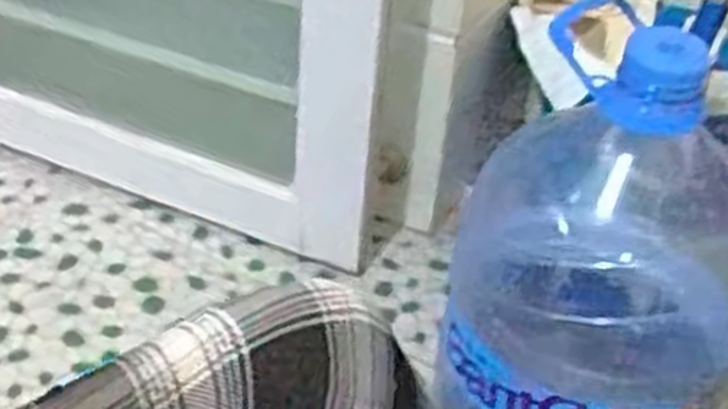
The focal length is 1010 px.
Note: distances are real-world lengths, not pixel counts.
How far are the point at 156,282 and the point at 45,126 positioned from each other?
278 millimetres

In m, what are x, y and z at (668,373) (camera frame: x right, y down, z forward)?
(0.223, 0.124, 0.748)

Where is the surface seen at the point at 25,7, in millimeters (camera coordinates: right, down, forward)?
(-409, -237, 1206)

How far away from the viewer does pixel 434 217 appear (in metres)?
1.266

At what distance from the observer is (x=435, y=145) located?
1201 mm

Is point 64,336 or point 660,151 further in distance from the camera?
point 64,336

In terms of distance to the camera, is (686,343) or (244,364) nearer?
(244,364)

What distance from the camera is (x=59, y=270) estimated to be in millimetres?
1145

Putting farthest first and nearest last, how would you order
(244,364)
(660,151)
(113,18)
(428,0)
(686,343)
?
1. (113,18)
2. (428,0)
3. (660,151)
4. (686,343)
5. (244,364)

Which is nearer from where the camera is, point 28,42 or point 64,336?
point 64,336

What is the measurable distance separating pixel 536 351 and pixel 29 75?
30.68 inches

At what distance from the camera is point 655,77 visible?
723 mm

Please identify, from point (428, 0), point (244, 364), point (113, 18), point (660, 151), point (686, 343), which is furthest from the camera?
point (113, 18)

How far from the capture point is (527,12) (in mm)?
1127

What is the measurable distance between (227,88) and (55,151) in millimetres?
283

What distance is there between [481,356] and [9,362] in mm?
513

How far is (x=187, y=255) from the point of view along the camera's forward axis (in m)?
1.197

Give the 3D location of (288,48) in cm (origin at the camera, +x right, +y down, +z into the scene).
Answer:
(-8.1, -16.6, 107.2)

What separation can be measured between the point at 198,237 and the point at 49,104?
0.261 meters

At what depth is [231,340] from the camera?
465 millimetres

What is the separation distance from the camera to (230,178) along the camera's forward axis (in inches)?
46.19

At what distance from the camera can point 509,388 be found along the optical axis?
80.9cm

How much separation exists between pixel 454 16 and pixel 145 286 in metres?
0.461
